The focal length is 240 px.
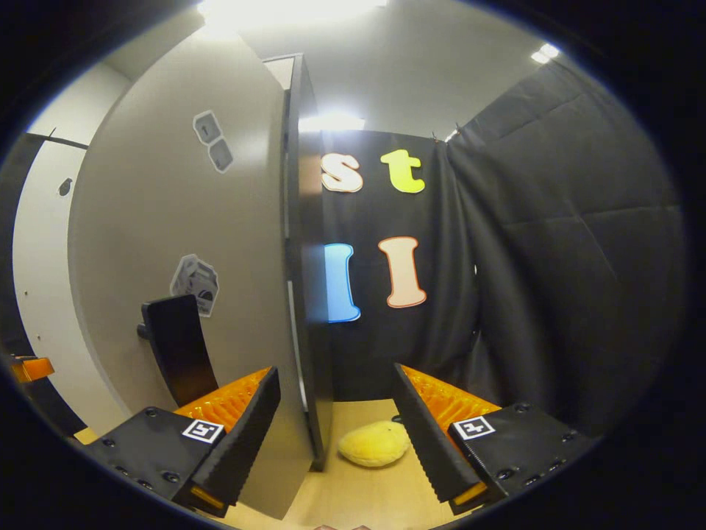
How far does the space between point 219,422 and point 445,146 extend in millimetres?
1318

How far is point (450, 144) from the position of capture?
930 mm

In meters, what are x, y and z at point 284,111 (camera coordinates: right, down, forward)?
(-0.092, -0.253, 0.259)

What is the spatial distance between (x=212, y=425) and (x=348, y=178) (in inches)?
37.03

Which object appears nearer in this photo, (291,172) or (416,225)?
(291,172)

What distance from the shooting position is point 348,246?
775 millimetres

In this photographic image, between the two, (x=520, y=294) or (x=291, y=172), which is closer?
(x=291, y=172)

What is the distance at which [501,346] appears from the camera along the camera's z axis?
0.660 meters

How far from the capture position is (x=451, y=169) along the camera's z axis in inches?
37.69

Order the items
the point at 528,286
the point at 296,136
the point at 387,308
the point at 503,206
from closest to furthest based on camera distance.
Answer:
the point at 296,136 → the point at 528,286 → the point at 503,206 → the point at 387,308

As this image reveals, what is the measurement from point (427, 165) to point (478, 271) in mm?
606

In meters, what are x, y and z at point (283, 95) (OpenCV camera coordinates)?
(-0.095, -0.289, 0.250)

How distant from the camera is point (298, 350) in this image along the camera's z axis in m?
0.291

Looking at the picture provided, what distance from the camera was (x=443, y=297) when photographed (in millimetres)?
872

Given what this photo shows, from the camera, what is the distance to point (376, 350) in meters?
0.811

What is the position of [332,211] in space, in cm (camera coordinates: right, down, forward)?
(-7.3, -22.5, 84.6)

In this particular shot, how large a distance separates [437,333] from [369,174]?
782 mm

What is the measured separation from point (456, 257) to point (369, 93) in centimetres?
149.2

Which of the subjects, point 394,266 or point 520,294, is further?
point 394,266

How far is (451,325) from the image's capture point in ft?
2.754

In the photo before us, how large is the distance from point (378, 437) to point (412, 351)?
0.473m

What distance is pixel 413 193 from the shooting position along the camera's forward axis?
3.098 feet

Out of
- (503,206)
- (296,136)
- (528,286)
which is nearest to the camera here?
(296,136)
